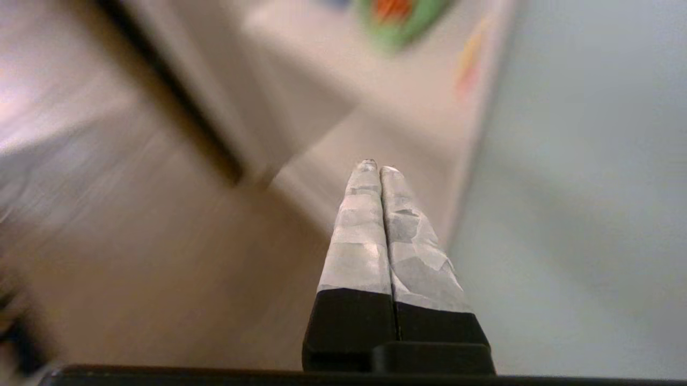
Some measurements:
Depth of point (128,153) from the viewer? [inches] about 51 in
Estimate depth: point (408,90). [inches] about 20 in
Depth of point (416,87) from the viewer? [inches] about 20 in
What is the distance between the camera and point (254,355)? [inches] about 34 in
